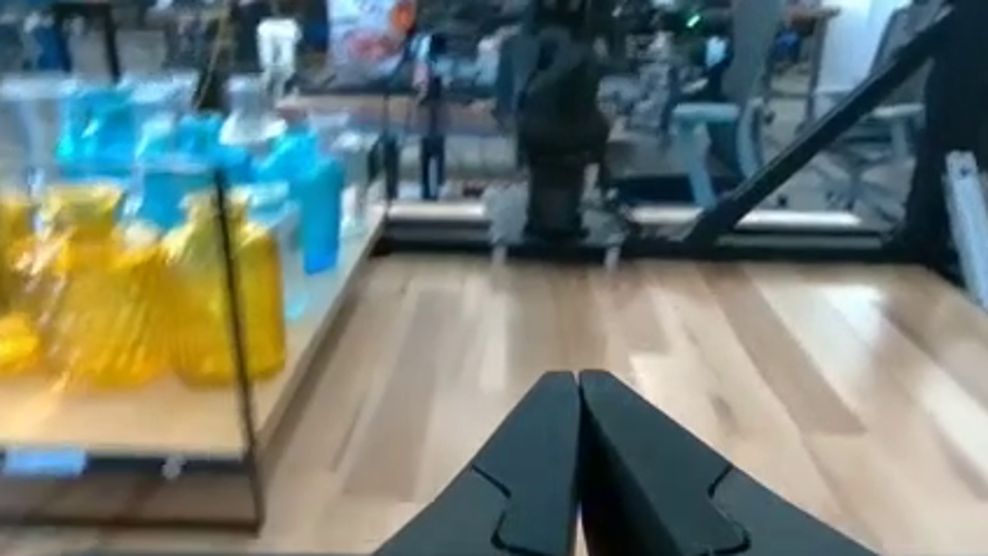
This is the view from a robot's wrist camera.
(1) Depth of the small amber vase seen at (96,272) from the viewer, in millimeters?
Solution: Its depth is about 386 millimeters.
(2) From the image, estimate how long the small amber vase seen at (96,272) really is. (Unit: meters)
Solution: Around 0.106 meters, longest side.
